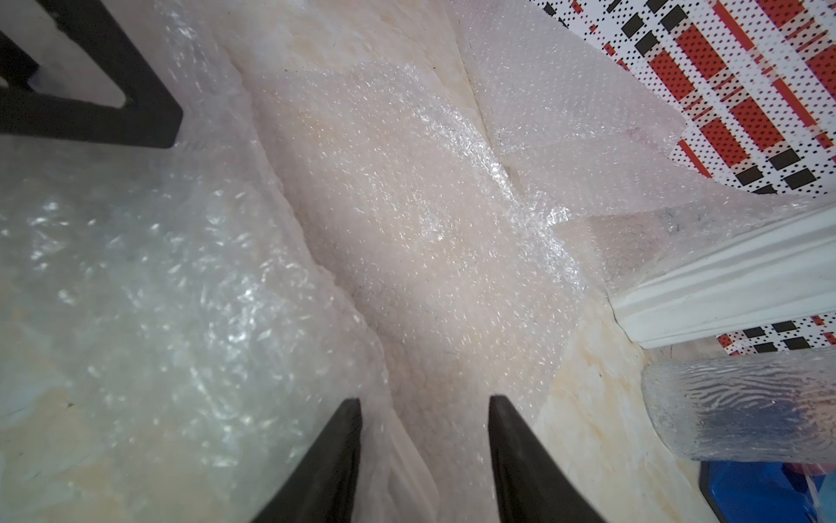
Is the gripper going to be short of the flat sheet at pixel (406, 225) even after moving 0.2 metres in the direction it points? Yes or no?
No
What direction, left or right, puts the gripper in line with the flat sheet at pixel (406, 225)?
Left
